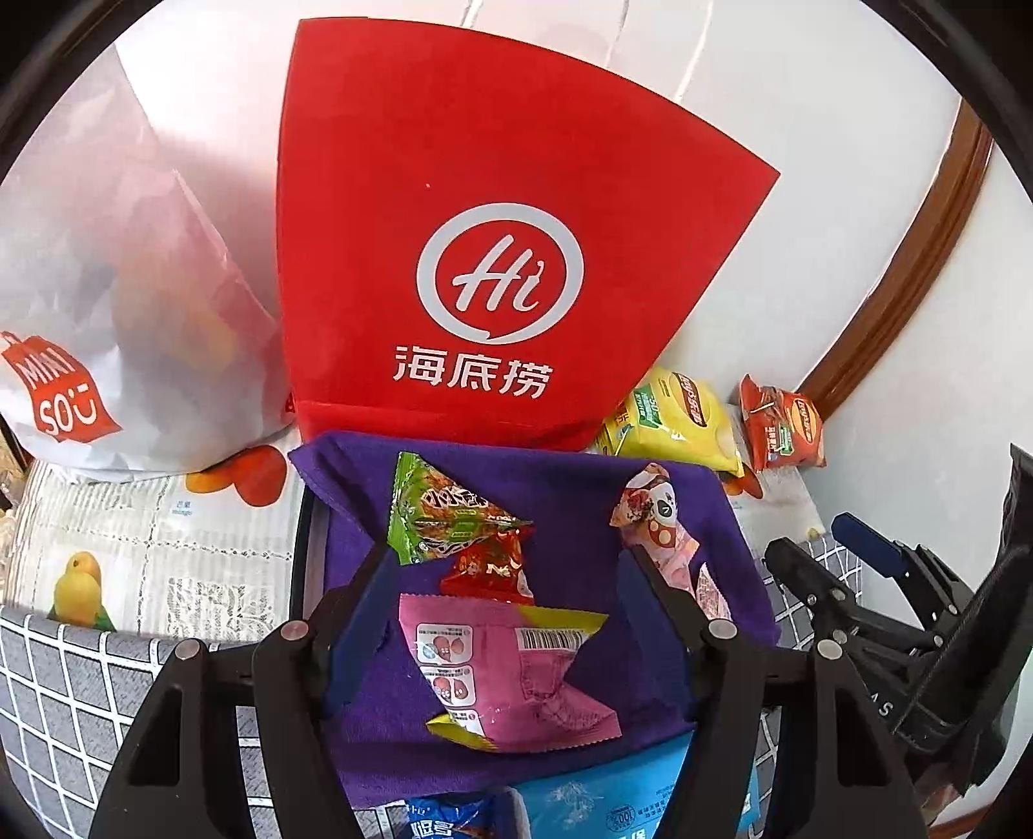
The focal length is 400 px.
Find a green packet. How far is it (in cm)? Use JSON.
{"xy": [436, 517], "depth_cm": 19.7}
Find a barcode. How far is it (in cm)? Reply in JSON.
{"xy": [529, 639], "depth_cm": 17.9}
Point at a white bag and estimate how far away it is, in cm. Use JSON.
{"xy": [188, 336], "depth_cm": 15.4}
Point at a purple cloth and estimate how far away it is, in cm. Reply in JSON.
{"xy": [385, 756], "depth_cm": 15.2}
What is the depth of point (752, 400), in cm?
44.1
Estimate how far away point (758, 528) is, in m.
0.364
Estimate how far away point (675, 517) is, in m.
0.260
